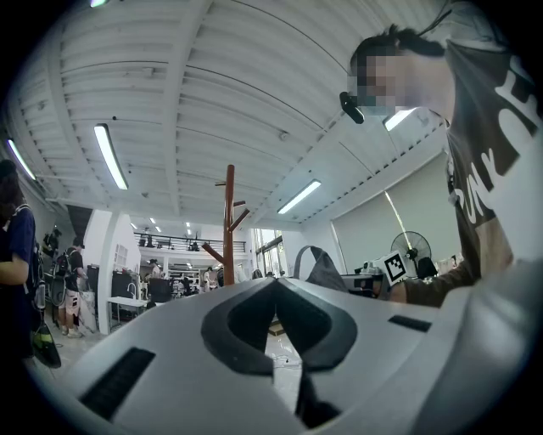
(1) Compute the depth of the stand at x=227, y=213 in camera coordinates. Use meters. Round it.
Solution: 0.4 metres
